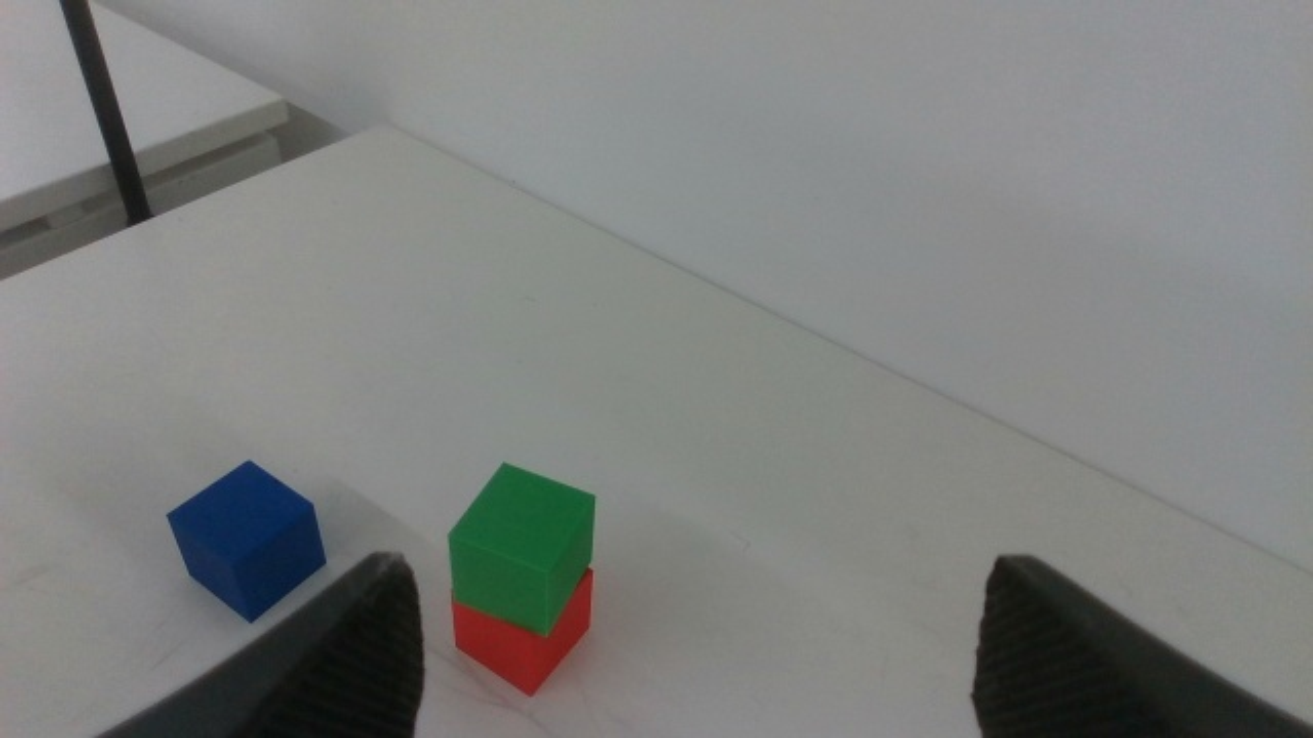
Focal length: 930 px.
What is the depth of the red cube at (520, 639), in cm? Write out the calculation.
Physical size ≈ 6.5 cm
Edges: (466, 652), (590, 624)
Apparent size = √((590 − 466)² + (652 − 624)²) = 127 px
Depth = focal length × physical size / apparent size = 930 × 6.5 / 127 = 47.6 cm
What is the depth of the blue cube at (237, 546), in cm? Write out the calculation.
Physical size ≈ 7.1 cm
Edges: (196, 578), (302, 497)
Apparent size = √((302 − 196)² + (578 − 497)²) = 133 px
Depth = focal length × physical size / apparent size = 930 × 7.1 / 133 = 49.6 cm
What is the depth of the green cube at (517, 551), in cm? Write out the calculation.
Physical size ≈ 6.9 cm
Edges: (493, 616), (546, 478)
Apparent size = √((546 − 493)² + (616 − 478)²) = 148 px
Depth = focal length × physical size / apparent size = 930 × 6.9 / 148 = 43.4 cm
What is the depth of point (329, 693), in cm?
8.9
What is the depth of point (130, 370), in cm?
60.7
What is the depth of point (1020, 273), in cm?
58.3
